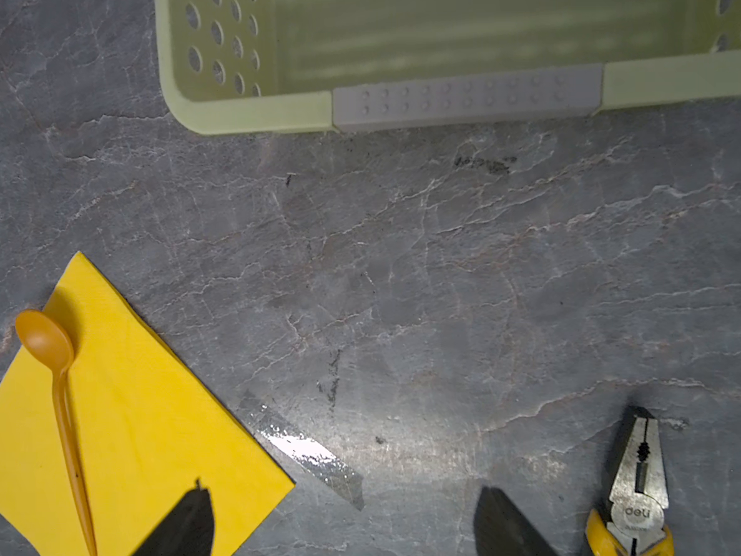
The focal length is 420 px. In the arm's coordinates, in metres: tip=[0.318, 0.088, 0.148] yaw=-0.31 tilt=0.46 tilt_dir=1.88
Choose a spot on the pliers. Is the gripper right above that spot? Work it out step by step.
Pliers: pixel (629, 538)
Where the gripper would land: (408, 346)
Gap right in the image: about 0.103 m
Gap up in the image: about -0.073 m
Image right, in the arm's axes = (cos(yaw), sin(yaw)) = (cos(-0.31), sin(-0.31)) = (0.952, -0.305)
Image up, in the arm's axes = (-sin(yaw), cos(yaw)) = (0.305, 0.952)
Move = gap right * image right + gap up * image up = 0.103 * (0.952, -0.305) + (-0.073) * (0.305, 0.952) = (0.076, -0.101) m
Goal = tip + move = (0.318, 0.088) + (0.076, -0.101) = (0.394, -0.013) m
Length of the move = sqrt(0.076^2 + (-0.101)^2) = 0.126 m
Lined up (within 0.02 m)? 0.126 >= 0.02, so no
